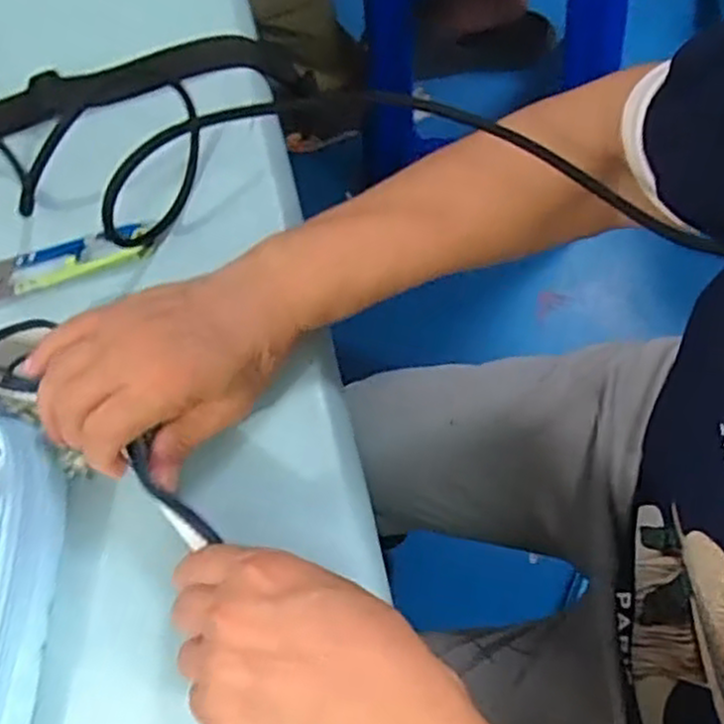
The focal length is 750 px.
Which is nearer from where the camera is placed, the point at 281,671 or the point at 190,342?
the point at 281,671

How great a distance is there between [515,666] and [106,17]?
51.3cm

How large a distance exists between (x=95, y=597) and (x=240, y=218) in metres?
0.210

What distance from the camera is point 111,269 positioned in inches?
17.02

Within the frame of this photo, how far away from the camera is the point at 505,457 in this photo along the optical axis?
1.748ft

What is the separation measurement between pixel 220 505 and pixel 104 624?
2.97 inches

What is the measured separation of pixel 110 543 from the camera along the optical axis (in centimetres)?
37.9

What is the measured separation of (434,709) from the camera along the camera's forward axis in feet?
0.858

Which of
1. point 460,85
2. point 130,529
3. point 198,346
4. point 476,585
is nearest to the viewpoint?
point 198,346

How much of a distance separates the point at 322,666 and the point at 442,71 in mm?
1014

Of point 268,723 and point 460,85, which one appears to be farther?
point 460,85

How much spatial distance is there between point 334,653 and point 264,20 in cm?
79.1

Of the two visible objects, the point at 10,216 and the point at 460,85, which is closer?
the point at 10,216

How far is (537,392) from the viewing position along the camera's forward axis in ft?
1.816

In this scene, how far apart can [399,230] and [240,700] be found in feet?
0.707

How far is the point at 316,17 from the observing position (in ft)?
2.981

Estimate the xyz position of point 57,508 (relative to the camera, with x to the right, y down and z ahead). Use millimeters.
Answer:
(-144, 70, 377)

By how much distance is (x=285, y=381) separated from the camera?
1.308ft

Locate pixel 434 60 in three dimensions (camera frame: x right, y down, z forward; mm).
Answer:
(108, -437, 1087)

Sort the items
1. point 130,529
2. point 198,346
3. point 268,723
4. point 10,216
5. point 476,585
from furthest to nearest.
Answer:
1. point 476,585
2. point 10,216
3. point 130,529
4. point 198,346
5. point 268,723

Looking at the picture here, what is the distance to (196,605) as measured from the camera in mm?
307

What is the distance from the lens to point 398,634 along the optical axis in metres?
0.279

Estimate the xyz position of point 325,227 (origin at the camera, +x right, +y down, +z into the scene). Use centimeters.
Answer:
(-1.6, -6.5, 36.9)
